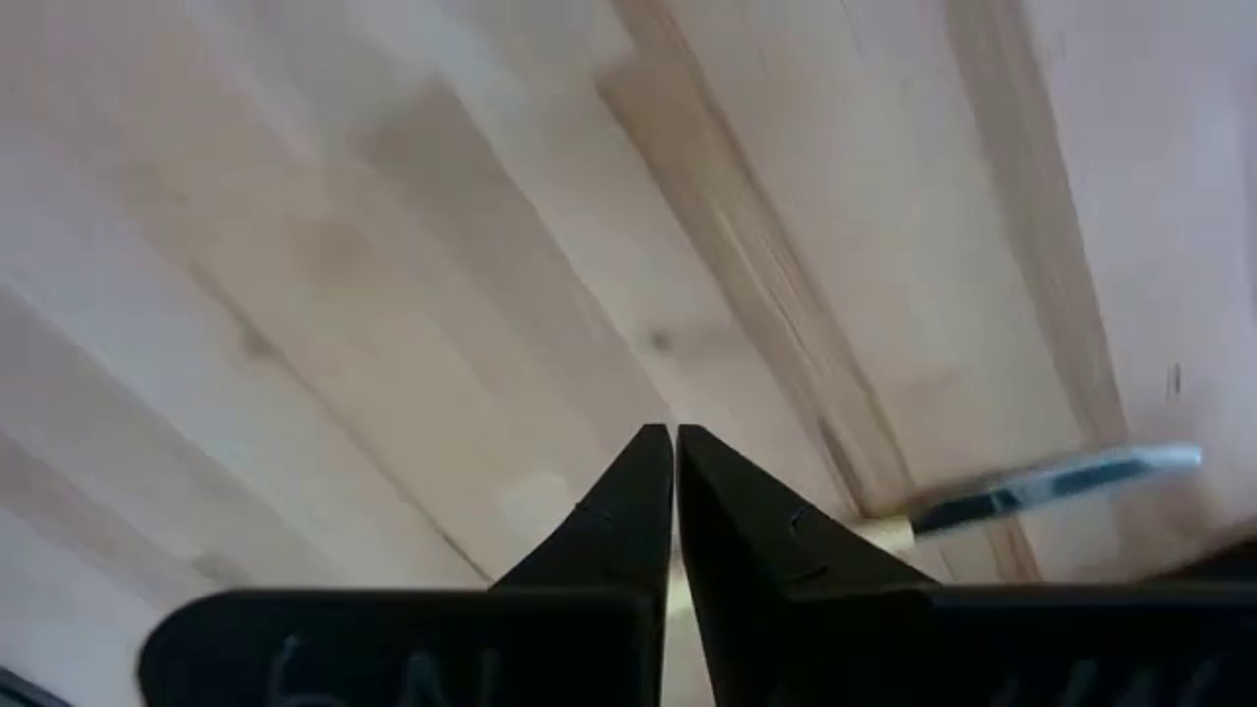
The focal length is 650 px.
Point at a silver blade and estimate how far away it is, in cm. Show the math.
Pixel: (1053, 482)
Endpoints: (914, 515), (1199, 448)
Span in pixels = √((1199 − 914)² + (515 − 448)²) = 293 px
Physical span ≈ 10.3 cm
Depth = focal length × physical span / span in pixels = 650 × 10.3 / 293 = 22.8 cm
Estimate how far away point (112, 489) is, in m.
0.220
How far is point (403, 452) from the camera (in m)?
0.216
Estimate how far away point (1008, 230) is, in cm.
18.7
